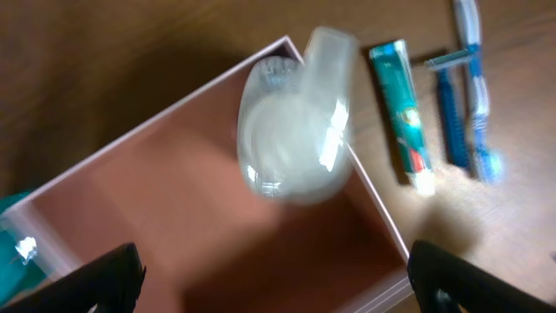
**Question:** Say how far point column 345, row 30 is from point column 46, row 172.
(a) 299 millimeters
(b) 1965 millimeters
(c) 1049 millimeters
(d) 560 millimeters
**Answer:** (a) 299 millimeters

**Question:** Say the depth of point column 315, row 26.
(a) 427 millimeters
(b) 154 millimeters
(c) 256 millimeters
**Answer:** (c) 256 millimeters

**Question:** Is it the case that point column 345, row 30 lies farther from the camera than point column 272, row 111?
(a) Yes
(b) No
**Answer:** (a) Yes

